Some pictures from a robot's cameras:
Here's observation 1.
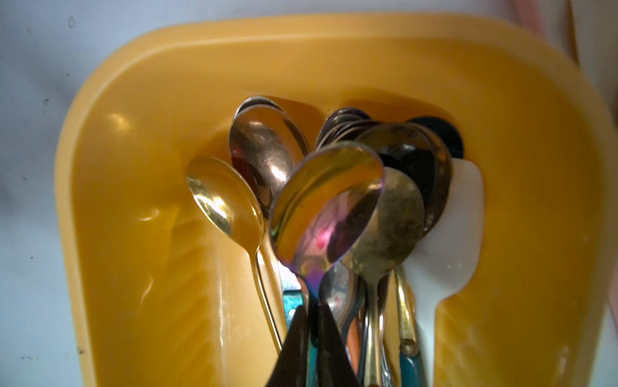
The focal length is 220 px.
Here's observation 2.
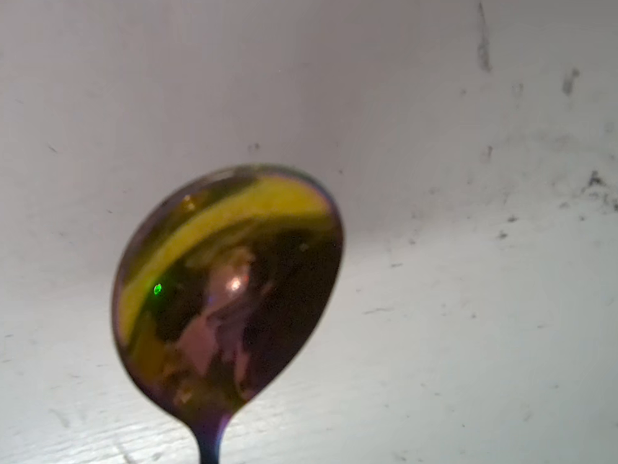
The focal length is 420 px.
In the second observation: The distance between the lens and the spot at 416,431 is 0.170m.
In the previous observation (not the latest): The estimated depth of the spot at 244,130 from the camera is 0.092m.
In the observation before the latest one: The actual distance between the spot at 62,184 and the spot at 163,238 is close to 0.045m.
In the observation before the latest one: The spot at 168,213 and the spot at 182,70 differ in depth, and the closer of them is the spot at 182,70.
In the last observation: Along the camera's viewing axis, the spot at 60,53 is 0.123m out.
